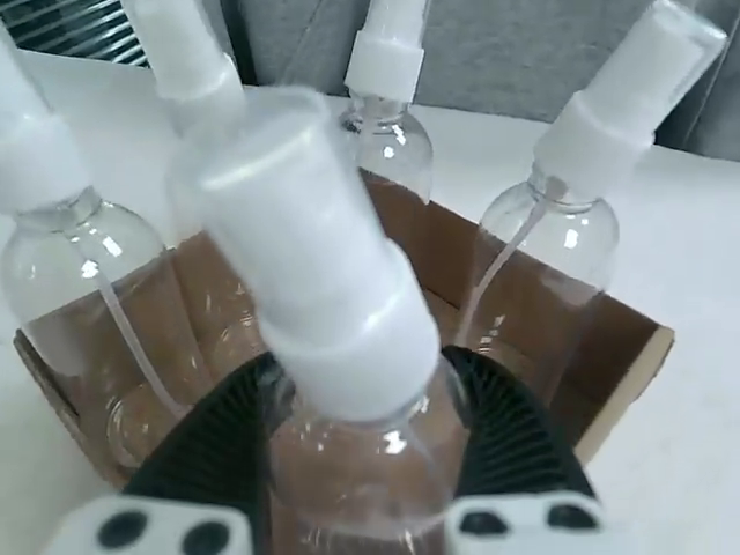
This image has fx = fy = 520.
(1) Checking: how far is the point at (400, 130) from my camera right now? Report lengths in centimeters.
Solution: 18.2 centimetres.
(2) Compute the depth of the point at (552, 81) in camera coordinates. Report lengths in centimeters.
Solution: 35.8 centimetres.
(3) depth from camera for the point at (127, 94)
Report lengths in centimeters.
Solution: 38.3 centimetres.
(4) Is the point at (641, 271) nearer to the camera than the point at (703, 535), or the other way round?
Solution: The point at (703, 535).
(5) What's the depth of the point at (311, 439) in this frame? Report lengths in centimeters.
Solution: 10.3 centimetres.
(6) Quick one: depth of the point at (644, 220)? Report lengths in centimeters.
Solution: 30.4 centimetres.
